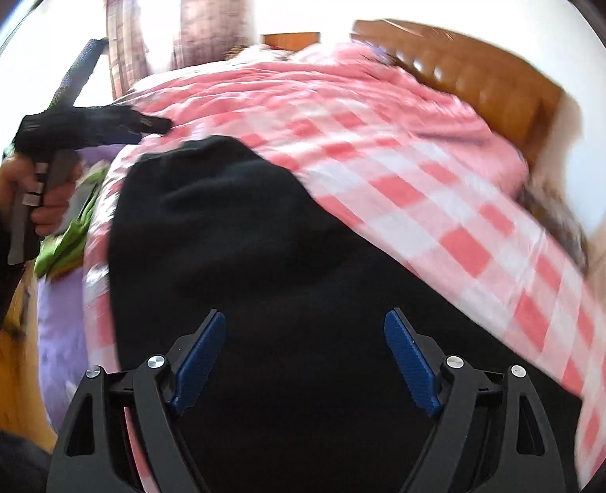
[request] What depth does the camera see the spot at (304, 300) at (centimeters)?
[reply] 17.3 cm
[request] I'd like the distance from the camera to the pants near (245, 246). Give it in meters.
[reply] 0.197 m
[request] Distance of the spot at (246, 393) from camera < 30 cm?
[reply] Yes
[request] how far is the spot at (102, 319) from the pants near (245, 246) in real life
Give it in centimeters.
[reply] 15.9 cm
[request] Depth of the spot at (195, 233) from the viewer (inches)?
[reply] 8.1 in
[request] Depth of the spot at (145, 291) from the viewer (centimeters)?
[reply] 16.6 cm
